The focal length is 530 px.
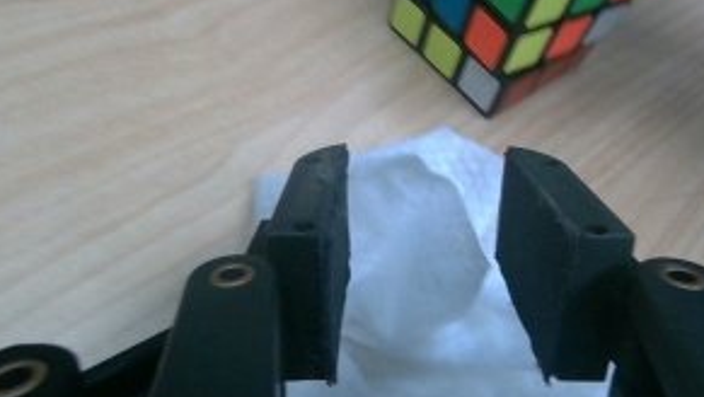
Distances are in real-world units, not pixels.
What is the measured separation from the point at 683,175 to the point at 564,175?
12.1 centimetres

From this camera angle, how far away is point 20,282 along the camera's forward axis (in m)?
0.128

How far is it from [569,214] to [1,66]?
16.7 centimetres

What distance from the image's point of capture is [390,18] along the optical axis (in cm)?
19.2

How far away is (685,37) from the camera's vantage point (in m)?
0.224

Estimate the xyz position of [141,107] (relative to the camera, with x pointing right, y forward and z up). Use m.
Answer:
(-0.063, 0.160, 0.028)

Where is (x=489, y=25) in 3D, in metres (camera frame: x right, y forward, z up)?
(0.042, 0.155, 0.052)

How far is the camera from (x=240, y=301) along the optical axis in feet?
0.219

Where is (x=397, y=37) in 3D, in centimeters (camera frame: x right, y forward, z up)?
(1.7, 19.4, 6.1)

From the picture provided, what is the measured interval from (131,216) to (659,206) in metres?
0.163

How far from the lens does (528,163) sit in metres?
0.094

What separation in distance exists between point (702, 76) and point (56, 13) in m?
0.249

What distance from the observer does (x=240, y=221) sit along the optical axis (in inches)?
5.70

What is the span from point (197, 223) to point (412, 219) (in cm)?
5.8

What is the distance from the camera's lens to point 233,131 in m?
0.160

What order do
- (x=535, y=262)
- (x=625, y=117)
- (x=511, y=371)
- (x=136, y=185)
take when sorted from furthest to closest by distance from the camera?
(x=625, y=117) → (x=136, y=185) → (x=511, y=371) → (x=535, y=262)

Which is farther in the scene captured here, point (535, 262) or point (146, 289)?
point (146, 289)

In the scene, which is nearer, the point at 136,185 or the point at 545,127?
the point at 136,185

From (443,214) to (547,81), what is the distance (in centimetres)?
7.8

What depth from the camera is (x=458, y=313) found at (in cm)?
13.1

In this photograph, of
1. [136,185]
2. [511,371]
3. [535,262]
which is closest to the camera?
[535,262]

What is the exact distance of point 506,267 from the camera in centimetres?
9.9

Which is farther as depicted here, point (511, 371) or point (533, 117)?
point (533, 117)
